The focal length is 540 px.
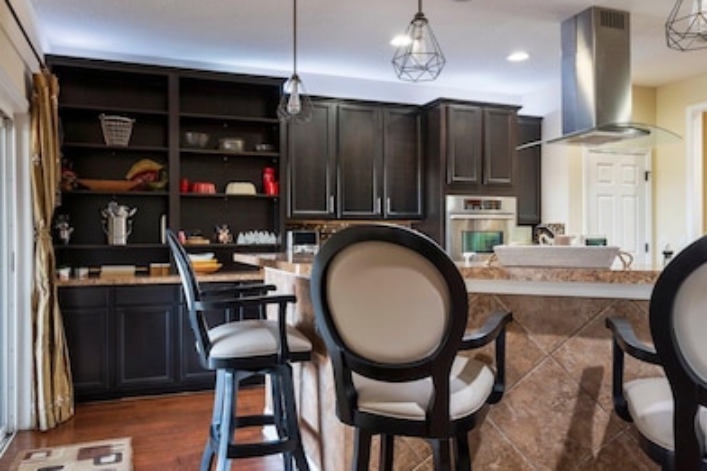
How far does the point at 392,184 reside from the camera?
537 cm

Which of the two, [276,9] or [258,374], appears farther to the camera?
[276,9]

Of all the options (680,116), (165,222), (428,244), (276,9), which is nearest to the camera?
(428,244)

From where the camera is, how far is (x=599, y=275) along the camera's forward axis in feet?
5.24

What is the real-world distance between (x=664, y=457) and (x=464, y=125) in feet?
14.5

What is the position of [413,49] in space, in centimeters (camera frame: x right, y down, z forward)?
(28, -87, 257)

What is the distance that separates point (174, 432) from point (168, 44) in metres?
3.05

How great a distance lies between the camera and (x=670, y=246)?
559cm

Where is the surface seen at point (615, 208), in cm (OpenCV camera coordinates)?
(270, -27, 566)

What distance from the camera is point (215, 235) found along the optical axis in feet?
16.1

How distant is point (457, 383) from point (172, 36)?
377 cm

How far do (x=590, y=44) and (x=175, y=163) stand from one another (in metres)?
3.29

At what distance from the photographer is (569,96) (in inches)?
158

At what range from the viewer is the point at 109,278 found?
12.9ft

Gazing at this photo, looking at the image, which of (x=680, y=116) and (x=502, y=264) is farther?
(x=680, y=116)

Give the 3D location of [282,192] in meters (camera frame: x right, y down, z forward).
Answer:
(-0.65, -0.39, 4.83)

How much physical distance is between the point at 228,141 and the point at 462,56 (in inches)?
86.9

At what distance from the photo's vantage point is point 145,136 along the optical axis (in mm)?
4699

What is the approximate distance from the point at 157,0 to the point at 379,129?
2.38 metres

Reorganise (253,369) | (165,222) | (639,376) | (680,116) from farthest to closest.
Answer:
(680,116), (165,222), (253,369), (639,376)

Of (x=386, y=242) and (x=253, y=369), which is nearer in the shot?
(x=386, y=242)

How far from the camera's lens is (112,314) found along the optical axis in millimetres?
3920

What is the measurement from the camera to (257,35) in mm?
4257
